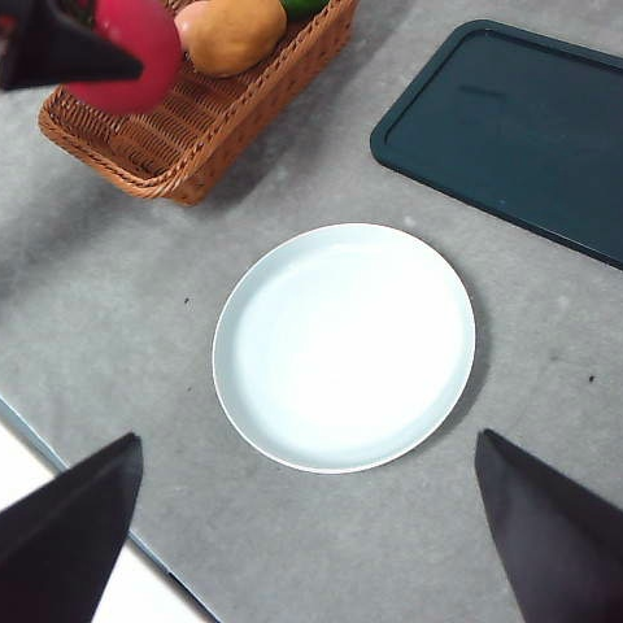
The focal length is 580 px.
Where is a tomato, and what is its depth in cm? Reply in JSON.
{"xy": [138, 26], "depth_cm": 38.6}
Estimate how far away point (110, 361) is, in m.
0.468
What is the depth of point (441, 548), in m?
0.345
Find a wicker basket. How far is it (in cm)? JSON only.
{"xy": [190, 152], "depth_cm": 44.9}
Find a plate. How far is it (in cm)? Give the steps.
Pixel: (343, 347)
Endpoints: (213, 348), (474, 348)
Apparent span = 474 − 213 = 261 px
Real span ≈ 18.4 cm
Depth = focal length × real span ÷ apparent span = 580 × 18.4 ÷ 261 = 40.9 cm
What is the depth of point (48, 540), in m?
0.086
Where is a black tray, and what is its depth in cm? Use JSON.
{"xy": [579, 143], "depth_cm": 43.2}
